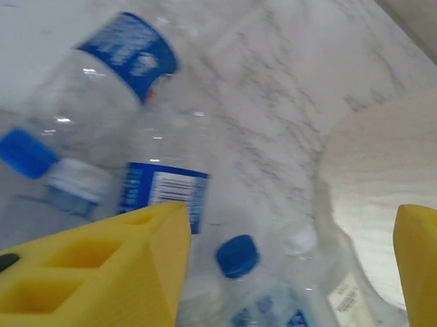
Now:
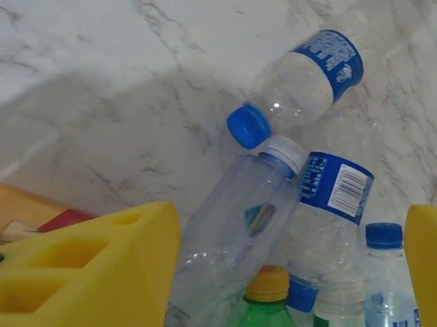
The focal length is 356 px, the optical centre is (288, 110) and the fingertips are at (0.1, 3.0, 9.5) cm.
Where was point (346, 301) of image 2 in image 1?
[200, 316]
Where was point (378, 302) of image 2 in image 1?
[239, 324]
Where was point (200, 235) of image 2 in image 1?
out of view
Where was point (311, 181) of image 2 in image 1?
[127, 200]
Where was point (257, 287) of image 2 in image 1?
out of view
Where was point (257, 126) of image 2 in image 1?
[29, 155]
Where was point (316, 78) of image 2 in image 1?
[103, 77]
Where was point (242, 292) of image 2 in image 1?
out of view
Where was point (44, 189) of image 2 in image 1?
out of view
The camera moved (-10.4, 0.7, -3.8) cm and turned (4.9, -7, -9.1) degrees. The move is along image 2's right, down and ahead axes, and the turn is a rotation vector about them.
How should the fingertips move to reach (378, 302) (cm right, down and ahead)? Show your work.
Match in image 1: (239, 324)
Lens distortion: small
Without the rotation = (239, 324) rotated by (-4.9, 7, 9.1) degrees = (244, 356)
Shift in x = 244 − 378 = -134 px
Pixels from centre = 244 − 288 = -44 px
Depth = (focal length × move right − pixels from centre × move ahead) ÷ shift = (356 × (-10.4) − (-44) × (-3.8)) ÷ (-134) = (-3702.4 − 167.2) ÷ (-134) = -3869.6 ÷ (-134) = 28.9 cm
Right of the camera ≈ 7.4 cm
Down from the camera ≈ 15.8 cm
From the fingertips = (right, down, depth) − fingertips = (7.4, 15.8, 28.9) − (0.1, 3.0, 9.5) = (7.3, 12.8, 19.4) cm
Between the fingers? no
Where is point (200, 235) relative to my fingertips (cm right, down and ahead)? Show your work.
Match in image 1: out of view, so can't triangulate
Estimated depth ≈ 21.7 cm
Right of the camera = (x − centre x) × depth ÷ focal length = (200 − 288) × 21.7 ÷ 356 = -5.4 cm
Down from the camera = (y − centre y) × depth ÷ focal length = (235 − 110) × 21.7 ÷ 356 = 7.6 cm
From the fingertips = (right, down, depth) − fingertips = (-5.4, 7.6, 21.7) − (0.1, 3.0, 9.5) = (-5.5, 4.6, 12.2) cm
Between the fingers? no
